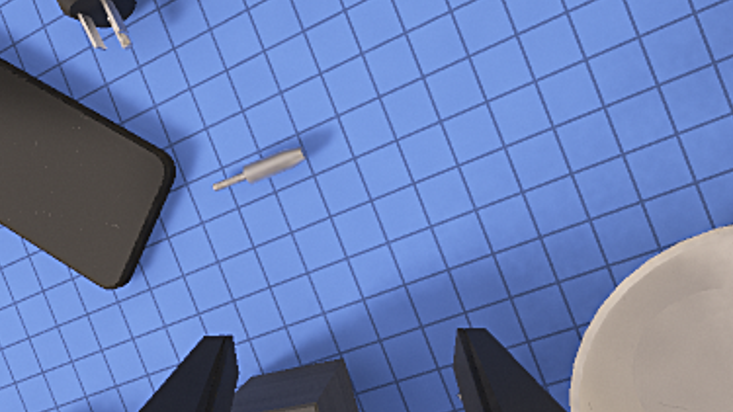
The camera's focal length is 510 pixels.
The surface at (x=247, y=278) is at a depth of 234mm.
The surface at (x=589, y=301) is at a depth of 208mm.
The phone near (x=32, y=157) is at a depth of 241mm.
